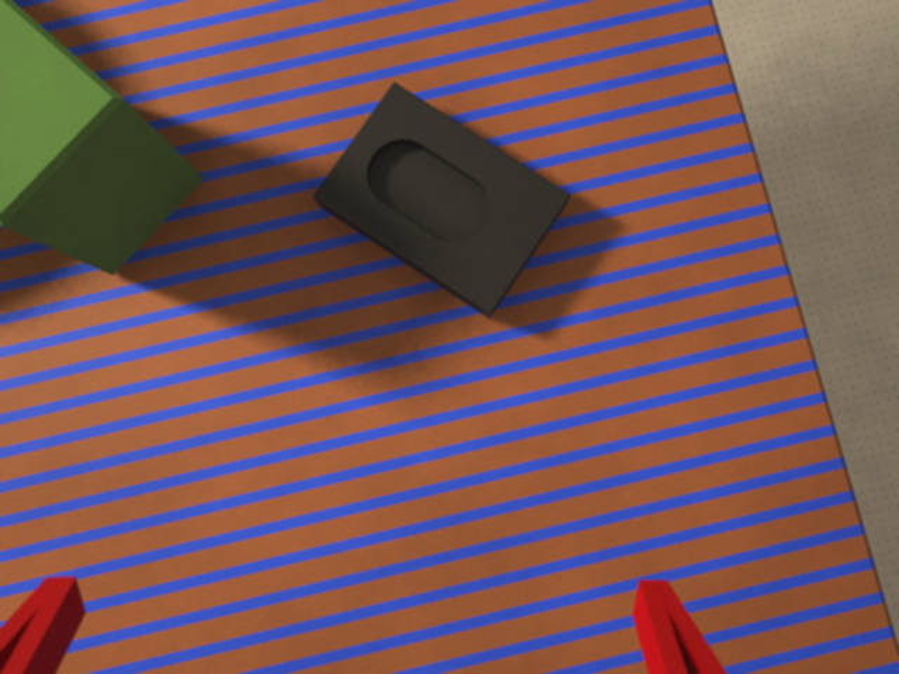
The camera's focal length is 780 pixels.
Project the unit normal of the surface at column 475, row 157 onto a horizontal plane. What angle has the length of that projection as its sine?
0°

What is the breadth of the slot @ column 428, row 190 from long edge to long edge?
0.8 inches

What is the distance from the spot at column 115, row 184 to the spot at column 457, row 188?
3.6 inches

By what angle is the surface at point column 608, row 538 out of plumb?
90°

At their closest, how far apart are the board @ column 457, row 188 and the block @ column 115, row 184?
1.4 inches

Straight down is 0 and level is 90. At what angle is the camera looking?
7°

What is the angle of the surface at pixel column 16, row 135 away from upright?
90°

